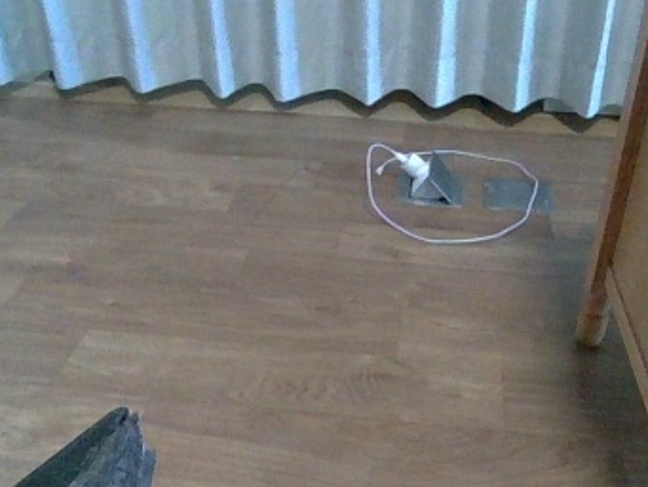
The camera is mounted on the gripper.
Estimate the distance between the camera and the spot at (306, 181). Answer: ~1.39 m.
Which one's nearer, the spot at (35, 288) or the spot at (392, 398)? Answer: The spot at (392, 398).
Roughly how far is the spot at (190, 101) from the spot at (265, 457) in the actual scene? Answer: ~1.08 m.
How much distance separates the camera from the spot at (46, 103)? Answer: ~1.72 m.
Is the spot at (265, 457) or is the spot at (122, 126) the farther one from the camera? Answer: The spot at (122, 126).
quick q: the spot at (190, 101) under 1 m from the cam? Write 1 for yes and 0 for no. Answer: 0
